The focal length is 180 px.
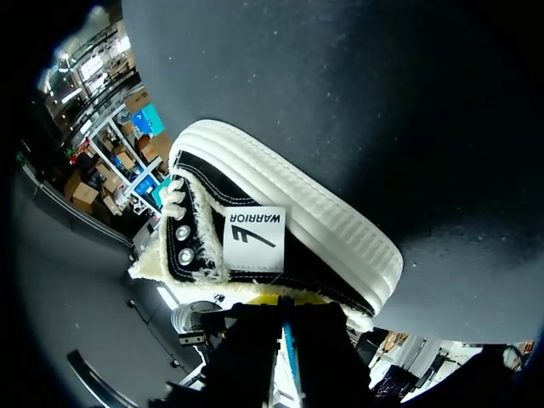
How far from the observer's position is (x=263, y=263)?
93 millimetres

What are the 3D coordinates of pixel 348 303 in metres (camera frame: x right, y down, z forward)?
(0.034, 0.046, 0.083)

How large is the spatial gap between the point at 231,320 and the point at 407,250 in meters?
0.10

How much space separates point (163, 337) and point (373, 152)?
153.11 inches

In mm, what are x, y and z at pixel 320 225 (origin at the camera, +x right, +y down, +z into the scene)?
(20, 5, 95)

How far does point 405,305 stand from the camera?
0.422 feet

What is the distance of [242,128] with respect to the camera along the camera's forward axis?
0.12 metres

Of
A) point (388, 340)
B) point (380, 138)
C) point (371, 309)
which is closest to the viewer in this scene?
point (380, 138)

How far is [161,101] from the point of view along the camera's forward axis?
0.21m

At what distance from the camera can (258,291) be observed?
0.09 meters

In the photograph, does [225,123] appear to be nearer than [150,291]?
Yes

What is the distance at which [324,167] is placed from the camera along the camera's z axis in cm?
9.2

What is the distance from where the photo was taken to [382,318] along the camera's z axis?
0.20 metres

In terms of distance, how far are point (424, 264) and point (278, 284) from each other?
8.6 centimetres

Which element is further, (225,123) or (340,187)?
(225,123)

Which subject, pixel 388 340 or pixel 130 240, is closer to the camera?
pixel 388 340

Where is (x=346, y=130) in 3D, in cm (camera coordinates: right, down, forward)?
(2.6, -3.5, 6.4)

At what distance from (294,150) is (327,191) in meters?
0.03

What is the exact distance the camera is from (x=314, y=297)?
0.280 feet

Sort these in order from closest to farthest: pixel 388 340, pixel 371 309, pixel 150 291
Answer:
pixel 371 309, pixel 388 340, pixel 150 291

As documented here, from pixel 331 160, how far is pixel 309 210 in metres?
0.03

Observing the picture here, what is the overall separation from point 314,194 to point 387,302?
15.1 centimetres

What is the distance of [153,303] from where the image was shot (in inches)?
94.87
